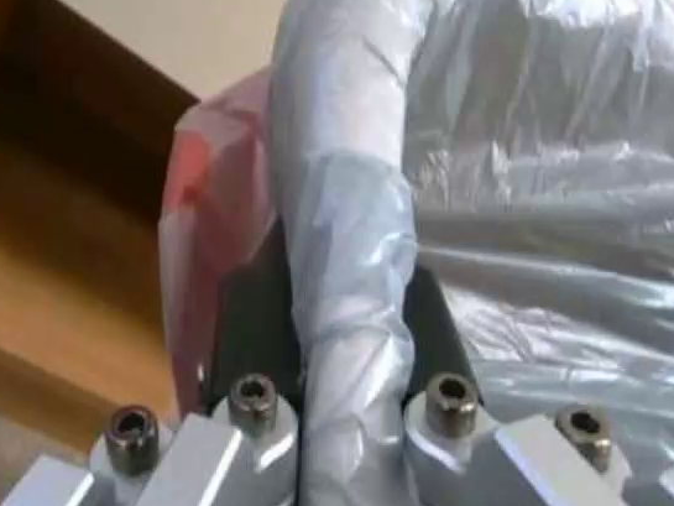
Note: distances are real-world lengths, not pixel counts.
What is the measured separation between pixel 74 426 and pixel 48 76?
0.297 m

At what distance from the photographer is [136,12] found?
0.309 meters

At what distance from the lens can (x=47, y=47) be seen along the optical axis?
59.1cm

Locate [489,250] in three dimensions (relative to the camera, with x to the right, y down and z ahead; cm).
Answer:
(4.8, -0.1, 20.2)

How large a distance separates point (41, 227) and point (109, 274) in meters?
0.065

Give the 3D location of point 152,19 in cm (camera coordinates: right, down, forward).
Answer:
(-9.7, -9.3, 31.2)

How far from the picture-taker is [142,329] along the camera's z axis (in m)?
0.511

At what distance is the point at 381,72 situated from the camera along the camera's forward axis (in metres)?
0.133

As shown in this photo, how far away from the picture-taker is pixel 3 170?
50.0 cm

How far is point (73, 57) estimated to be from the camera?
602 millimetres

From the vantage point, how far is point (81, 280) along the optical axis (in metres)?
0.491

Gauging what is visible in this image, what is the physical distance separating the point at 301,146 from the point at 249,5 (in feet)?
0.693

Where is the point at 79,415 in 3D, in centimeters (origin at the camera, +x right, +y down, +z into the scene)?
(-20.2, 9.6, 46.0)

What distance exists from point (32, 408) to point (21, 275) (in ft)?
0.260

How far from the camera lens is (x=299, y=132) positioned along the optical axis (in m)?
0.128

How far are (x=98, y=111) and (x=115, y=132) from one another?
0.025 metres

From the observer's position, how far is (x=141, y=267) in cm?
55.4
